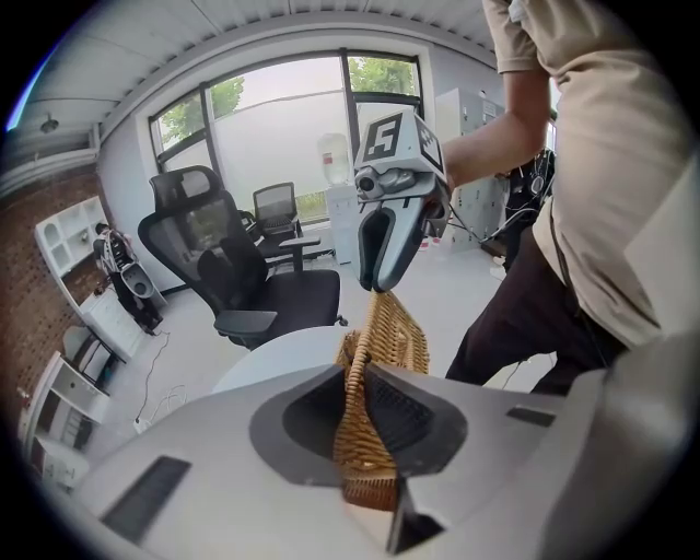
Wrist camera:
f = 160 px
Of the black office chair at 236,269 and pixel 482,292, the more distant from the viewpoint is pixel 482,292.
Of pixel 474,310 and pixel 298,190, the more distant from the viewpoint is pixel 298,190.
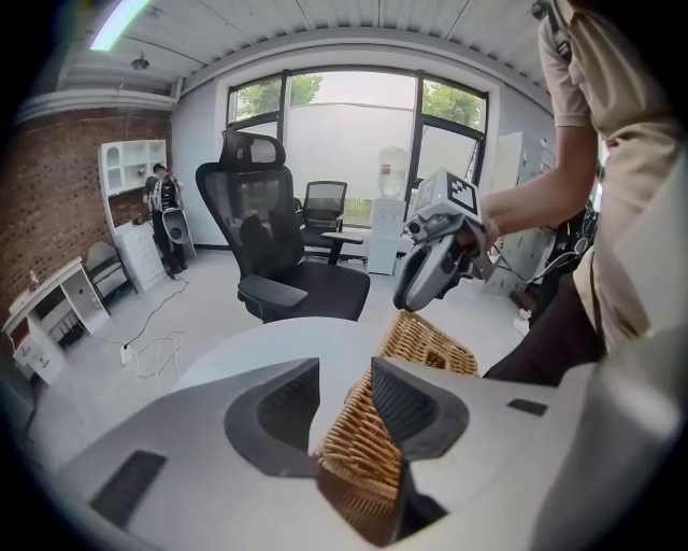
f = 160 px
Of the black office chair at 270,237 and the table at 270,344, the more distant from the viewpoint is the black office chair.
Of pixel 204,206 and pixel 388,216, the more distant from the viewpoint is pixel 204,206.
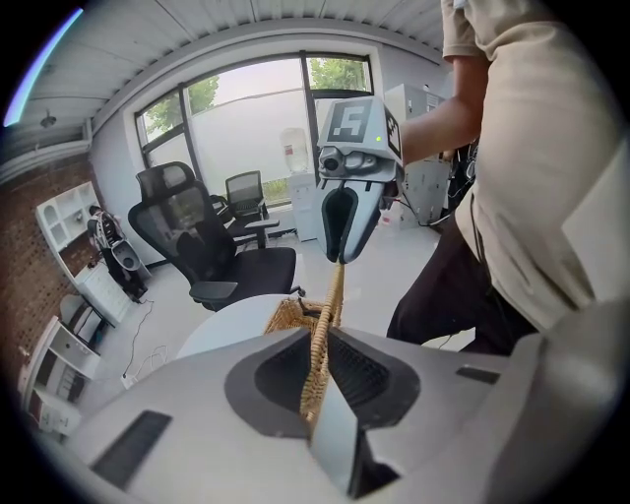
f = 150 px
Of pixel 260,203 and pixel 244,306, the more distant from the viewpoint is pixel 260,203.
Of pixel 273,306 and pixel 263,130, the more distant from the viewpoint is pixel 263,130.
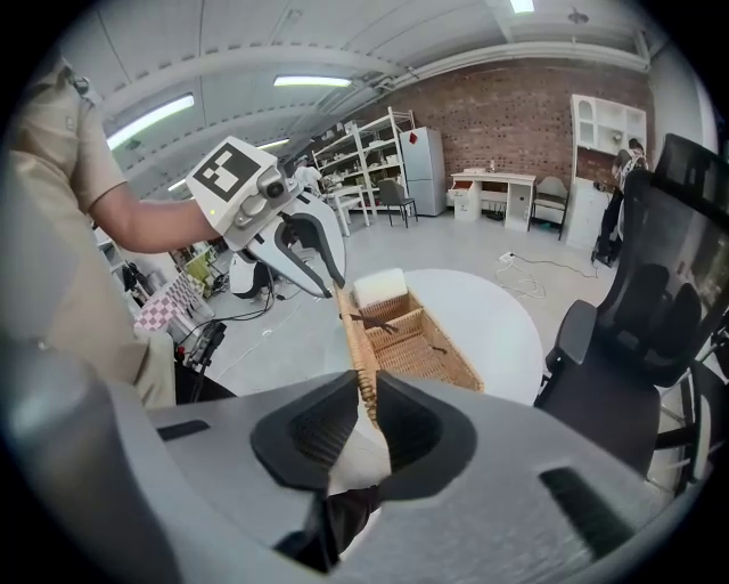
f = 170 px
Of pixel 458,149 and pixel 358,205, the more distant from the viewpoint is pixel 358,205.
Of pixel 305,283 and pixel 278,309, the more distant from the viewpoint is pixel 278,309.
